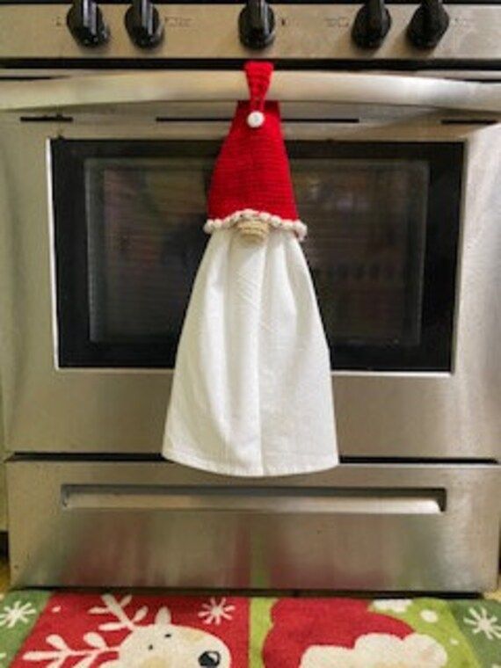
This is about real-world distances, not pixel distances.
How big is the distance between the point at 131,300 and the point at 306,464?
0.32m

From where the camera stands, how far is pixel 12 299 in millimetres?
777

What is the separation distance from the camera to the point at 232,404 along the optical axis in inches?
28.2

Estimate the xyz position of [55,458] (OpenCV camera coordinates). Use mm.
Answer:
(-275, 176, 817)

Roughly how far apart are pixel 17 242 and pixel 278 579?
60 cm

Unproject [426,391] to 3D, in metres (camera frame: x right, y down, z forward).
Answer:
(0.24, 0.08, 0.79)

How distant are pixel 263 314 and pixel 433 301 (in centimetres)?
24

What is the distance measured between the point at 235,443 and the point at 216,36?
517 mm

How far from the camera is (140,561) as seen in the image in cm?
84

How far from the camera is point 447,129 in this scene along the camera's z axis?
0.73 meters

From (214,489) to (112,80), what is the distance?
553mm

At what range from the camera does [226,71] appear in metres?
0.71

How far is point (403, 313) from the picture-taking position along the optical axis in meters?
0.79

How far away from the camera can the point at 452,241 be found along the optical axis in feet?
2.50

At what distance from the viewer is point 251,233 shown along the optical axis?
2.25ft

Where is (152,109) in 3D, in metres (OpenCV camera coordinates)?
(-0.12, -0.28, 0.73)

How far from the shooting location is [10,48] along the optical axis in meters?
0.74

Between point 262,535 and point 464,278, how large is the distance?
17.9 inches
